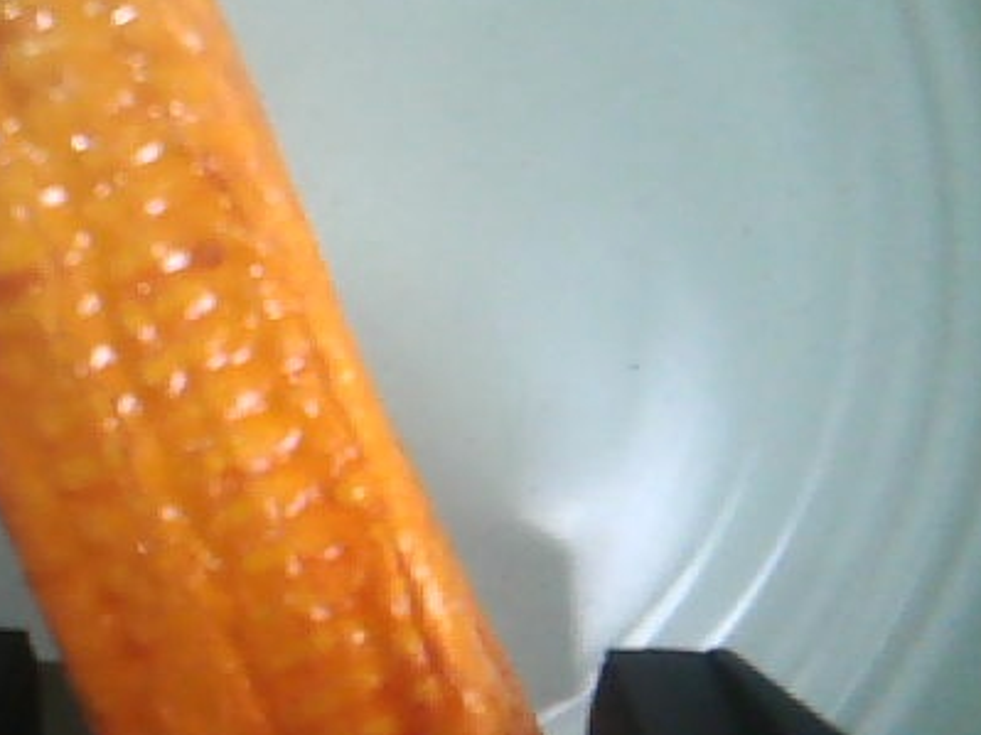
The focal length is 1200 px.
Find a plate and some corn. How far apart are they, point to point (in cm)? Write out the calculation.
Plate: at (714, 215), depth ≈ 13.8 cm
Corn: at (38, 104), depth ≈ 9.5 cm
Difference across the image ≈ 6.7 cm
Depth difference = 13.8 − 9.5 = 4.3 cm
Distance = √(difference across the image² + depth difference²) = √(6.7² + 4.3²) = 8.0 cm
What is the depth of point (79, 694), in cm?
10.3
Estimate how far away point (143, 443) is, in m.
0.097
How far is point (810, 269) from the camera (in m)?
0.139
